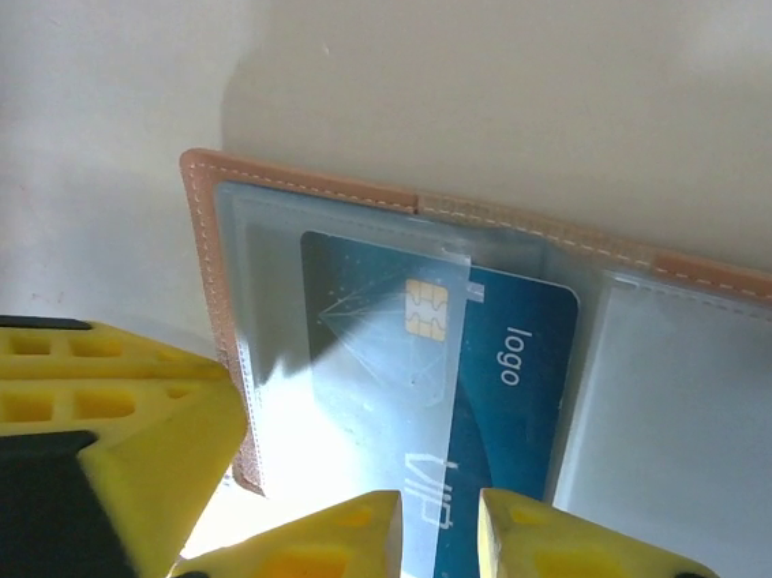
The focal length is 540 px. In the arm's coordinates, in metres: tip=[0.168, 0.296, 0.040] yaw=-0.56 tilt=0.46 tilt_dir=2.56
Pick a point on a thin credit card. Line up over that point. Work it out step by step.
Thin credit card: at (443, 428)
Going straight down, the gripper lands at: (479, 460)
Error right in the picture: about -0.008 m
Error up in the picture: about 0.005 m
Picture right, in the arm's axes = (cos(yaw), sin(yaw)) = (cos(-0.56), sin(-0.56)) = (0.847, -0.531)
Picture up, in the arm's axes = (-sin(yaw), cos(yaw)) = (0.531, 0.847)
Move = error right * picture right + error up * picture up = -0.008 * (0.847, -0.531) + 0.005 * (0.531, 0.847) = (-0.004, 0.008) m
Goal = tip + move = (0.168, 0.296) + (-0.004, 0.008) = (0.164, 0.304) m
Distance to move = sqrt((-0.004)^2 + 0.008^2) = 0.009 m
Already lined up (within 0.02 m)? 0.009 < 0.02, so yes
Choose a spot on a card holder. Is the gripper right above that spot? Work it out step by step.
Card holder: at (714, 438)
Going straight down, the gripper lands at: (479, 460)
Error right in the picture: about 0.040 m
Error up in the picture: about 0.018 m
Picture right, in the arm's axes = (cos(yaw), sin(yaw)) = (cos(-0.56), sin(-0.56)) = (0.847, -0.531)
Picture up, in the arm's axes = (-sin(yaw), cos(yaw)) = (0.531, 0.847)
Move = error right * picture right + error up * picture up = 0.040 * (0.847, -0.531) + 0.018 * (0.531, 0.847) = (0.043, -0.006) m
Goal = tip + move = (0.168, 0.296) + (0.043, -0.006) = (0.211, 0.290) m
Distance to move = sqrt(0.043^2 + (-0.006)^2) = 0.043 m
Lined up (within 0.02 m)? 0.043 >= 0.02, so no
